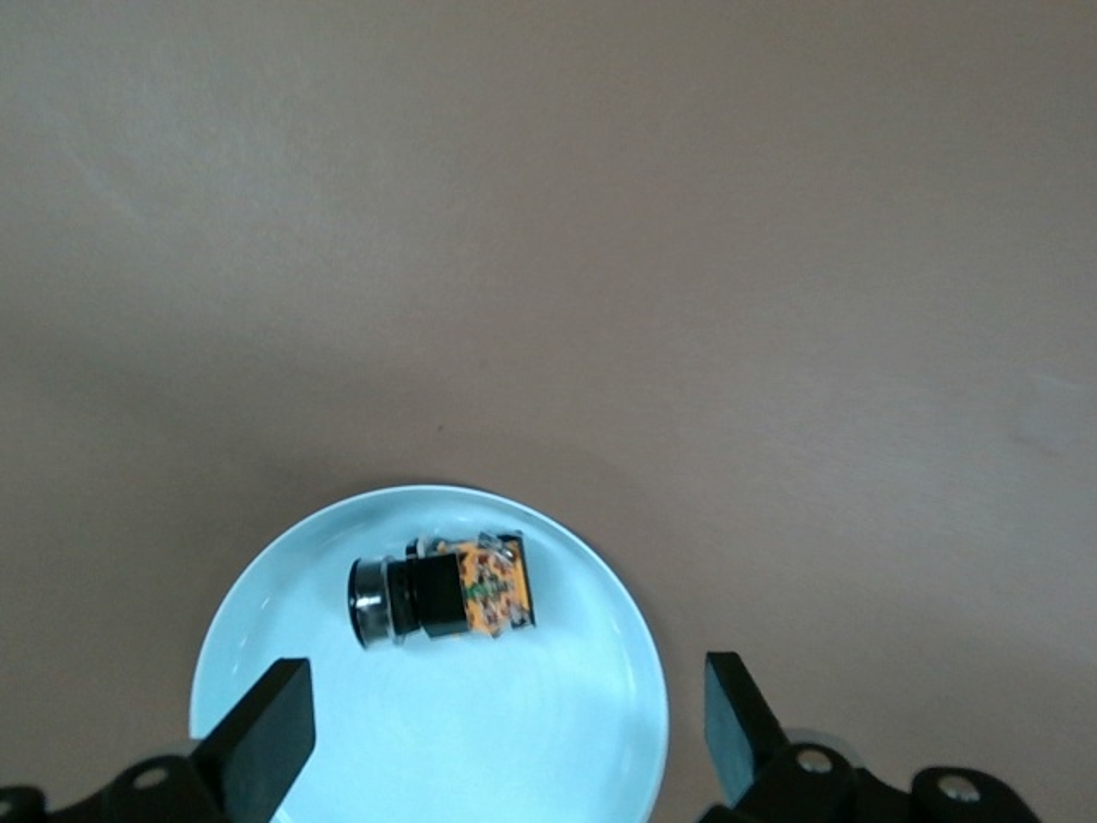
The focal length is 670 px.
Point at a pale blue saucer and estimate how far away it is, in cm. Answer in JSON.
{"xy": [532, 724], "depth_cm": 27.0}
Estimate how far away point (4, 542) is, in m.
0.274
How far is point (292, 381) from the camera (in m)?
0.274
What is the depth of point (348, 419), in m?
0.274
